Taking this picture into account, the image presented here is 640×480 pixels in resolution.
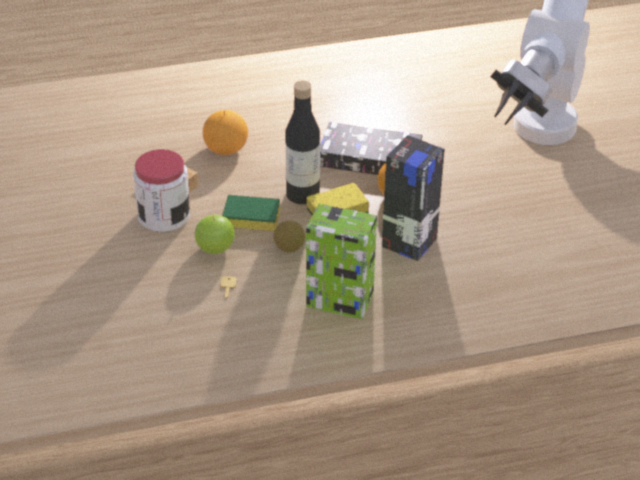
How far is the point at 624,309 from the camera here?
6.928 ft

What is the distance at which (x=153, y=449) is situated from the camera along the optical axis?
2883 millimetres

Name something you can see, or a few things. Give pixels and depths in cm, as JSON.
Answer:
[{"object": "box", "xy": [340, 260], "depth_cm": 202.2}, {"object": "bottle", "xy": [302, 147], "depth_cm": 222.4}]

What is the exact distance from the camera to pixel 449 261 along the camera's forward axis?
7.204ft

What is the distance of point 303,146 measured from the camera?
2222 mm

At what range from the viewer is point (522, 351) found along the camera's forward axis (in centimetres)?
205.6

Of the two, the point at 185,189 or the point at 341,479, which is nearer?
the point at 185,189

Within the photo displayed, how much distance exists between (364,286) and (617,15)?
108.1cm

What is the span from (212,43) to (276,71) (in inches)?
60.85

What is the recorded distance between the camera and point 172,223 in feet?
7.33

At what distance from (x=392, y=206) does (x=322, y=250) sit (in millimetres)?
188

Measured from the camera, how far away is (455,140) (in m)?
2.45

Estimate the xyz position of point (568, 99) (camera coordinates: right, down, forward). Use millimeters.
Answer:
(449, -254, 2375)

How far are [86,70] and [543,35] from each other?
2.09 metres

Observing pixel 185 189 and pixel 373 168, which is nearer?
pixel 185 189

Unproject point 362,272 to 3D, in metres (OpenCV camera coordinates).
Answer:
(0.065, 0.050, 2.024)

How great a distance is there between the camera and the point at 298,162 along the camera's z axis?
88.40 inches

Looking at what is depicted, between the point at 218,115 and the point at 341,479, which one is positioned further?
the point at 341,479
